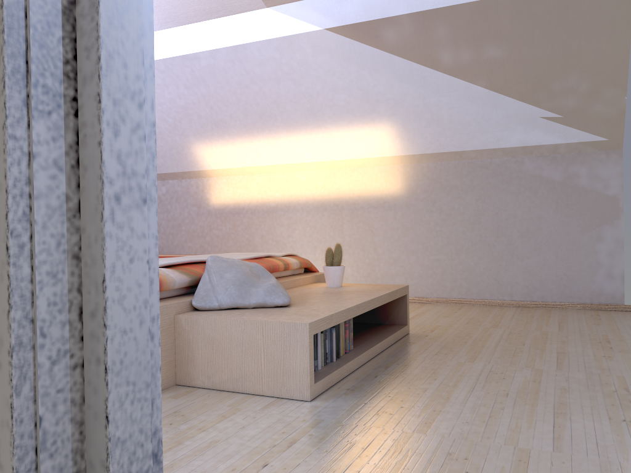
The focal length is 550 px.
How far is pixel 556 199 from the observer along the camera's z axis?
438 centimetres

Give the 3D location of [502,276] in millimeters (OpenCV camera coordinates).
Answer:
(1560, 331, 4557)

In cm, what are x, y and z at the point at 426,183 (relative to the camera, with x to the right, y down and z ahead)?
(98, -47, 481)

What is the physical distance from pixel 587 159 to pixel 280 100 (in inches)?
101

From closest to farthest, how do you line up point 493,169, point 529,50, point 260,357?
point 260,357
point 529,50
point 493,169

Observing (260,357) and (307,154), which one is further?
(307,154)

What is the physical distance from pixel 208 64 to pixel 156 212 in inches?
172

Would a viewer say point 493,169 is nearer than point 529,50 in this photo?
No

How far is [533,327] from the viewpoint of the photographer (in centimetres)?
357

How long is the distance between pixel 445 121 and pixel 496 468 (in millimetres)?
3394

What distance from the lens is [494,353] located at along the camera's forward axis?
9.42 feet

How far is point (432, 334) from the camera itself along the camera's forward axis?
342 cm

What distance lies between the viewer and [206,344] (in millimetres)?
2305

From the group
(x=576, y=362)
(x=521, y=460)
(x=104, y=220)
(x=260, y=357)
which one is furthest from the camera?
(x=576, y=362)

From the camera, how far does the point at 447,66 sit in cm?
412

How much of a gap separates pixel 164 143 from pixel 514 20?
3490mm

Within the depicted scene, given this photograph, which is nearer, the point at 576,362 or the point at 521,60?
the point at 576,362

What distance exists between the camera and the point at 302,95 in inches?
184

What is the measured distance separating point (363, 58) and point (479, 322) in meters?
2.18

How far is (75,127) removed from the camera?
0.61 meters

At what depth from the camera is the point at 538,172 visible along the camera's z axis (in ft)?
14.5

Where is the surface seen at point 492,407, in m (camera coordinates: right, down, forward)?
(0.65, 0.63, 2.01)

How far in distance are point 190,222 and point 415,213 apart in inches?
96.4
